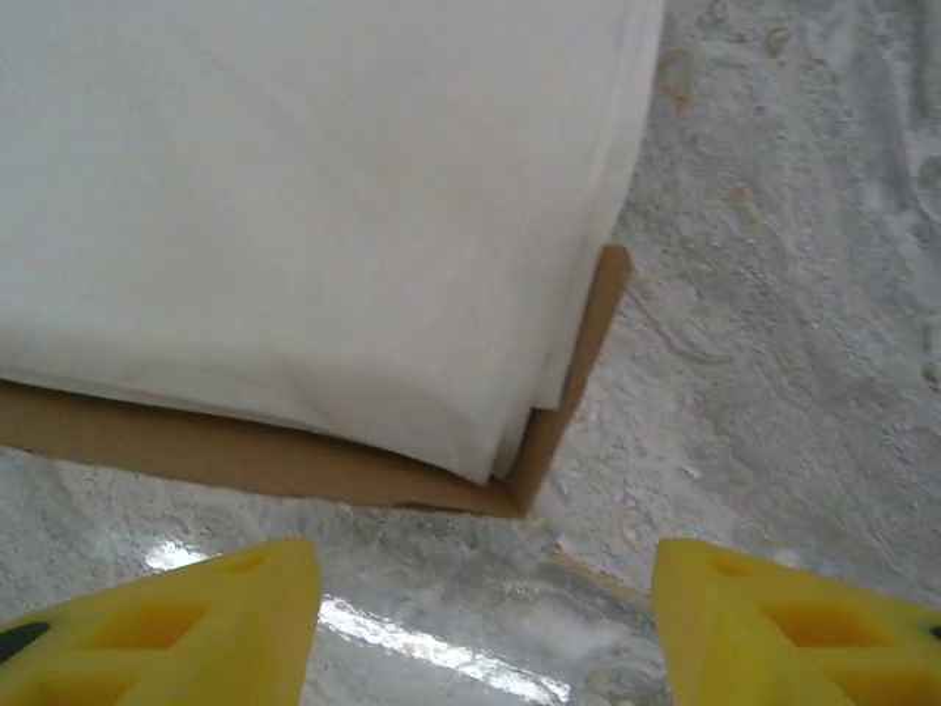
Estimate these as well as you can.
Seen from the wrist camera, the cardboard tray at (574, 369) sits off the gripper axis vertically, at 16 mm up.
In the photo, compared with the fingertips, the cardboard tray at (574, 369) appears higher.
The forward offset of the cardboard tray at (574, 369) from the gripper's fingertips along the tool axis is 40 mm.
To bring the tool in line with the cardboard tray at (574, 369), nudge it right.
